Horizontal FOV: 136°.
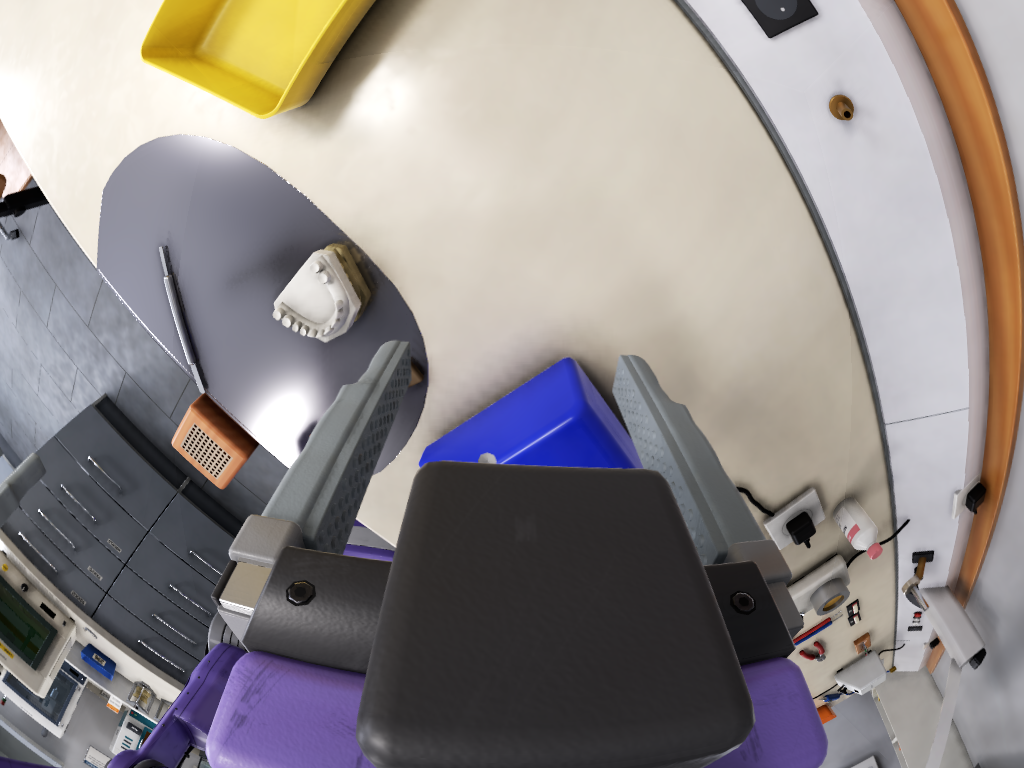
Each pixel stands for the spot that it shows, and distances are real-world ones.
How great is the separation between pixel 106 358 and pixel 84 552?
2.773 feet

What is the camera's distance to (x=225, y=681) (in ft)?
1.375

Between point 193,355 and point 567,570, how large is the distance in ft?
1.569

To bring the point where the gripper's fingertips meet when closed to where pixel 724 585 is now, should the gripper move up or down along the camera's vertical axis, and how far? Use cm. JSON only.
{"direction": "down", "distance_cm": 3.9}

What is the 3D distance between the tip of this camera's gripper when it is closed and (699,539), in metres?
0.101

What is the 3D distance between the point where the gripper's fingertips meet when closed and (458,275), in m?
0.200

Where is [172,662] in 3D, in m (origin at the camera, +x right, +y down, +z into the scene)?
(-1.235, 1.013, 0.992)

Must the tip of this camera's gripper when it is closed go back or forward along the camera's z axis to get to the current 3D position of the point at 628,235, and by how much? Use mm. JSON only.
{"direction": "forward", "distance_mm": 160}

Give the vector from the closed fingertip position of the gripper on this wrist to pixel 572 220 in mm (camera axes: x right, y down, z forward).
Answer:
(47, -123, 155)

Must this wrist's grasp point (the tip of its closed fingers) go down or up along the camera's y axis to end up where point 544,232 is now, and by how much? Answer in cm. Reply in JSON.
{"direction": "up", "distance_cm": 11.4}

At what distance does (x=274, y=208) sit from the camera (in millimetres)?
311

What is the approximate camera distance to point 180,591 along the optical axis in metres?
1.207

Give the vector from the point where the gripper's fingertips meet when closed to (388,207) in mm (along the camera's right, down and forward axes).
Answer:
(-100, -134, 148)

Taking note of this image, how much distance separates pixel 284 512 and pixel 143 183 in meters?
0.440

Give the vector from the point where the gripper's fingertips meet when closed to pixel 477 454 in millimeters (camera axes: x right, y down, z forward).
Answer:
(-27, 61, 162)

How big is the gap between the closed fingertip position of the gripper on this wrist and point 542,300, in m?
0.199

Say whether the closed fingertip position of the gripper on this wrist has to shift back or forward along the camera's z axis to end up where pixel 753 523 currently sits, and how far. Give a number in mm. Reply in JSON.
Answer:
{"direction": "back", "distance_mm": 84}

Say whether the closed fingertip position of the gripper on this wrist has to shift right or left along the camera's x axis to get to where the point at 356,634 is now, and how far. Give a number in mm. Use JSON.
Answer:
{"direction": "left", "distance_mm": 22}

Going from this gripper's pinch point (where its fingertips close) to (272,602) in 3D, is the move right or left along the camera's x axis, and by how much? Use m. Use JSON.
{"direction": "left", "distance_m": 0.035}

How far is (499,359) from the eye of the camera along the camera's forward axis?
381 mm
